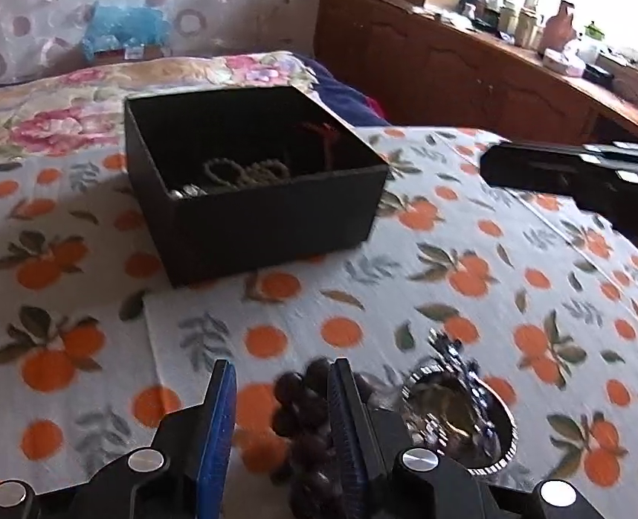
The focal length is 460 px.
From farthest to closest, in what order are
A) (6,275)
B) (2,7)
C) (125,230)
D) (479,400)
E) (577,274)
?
(2,7) > (577,274) > (125,230) > (6,275) > (479,400)

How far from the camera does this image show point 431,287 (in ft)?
0.887

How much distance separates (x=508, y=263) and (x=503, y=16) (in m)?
1.739

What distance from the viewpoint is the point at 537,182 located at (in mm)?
162

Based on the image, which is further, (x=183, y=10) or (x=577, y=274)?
(x=183, y=10)

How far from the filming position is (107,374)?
183 mm

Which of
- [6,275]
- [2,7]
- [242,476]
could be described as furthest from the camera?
[2,7]

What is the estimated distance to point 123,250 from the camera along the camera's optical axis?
0.801 ft

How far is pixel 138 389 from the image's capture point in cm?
18.2

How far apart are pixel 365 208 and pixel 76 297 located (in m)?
0.168

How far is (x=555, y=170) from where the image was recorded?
0.153 meters

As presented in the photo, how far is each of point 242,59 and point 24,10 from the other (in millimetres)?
1042

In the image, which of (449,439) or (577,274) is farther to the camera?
(577,274)

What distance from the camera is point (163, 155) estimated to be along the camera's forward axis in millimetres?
301

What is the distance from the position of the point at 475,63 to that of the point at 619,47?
664 millimetres

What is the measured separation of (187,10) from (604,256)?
2.030m

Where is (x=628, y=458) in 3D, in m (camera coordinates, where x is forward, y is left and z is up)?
(0.193, -0.174, -0.108)

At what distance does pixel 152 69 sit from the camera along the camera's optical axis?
4.035 feet

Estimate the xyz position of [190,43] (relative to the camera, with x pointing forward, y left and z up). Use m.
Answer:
(1.904, 0.582, 1.007)

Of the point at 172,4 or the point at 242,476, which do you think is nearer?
the point at 242,476

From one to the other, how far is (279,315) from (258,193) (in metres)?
0.063

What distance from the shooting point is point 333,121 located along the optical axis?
29.1 centimetres

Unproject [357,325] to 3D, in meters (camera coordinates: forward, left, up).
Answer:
(0.236, -0.020, -0.034)
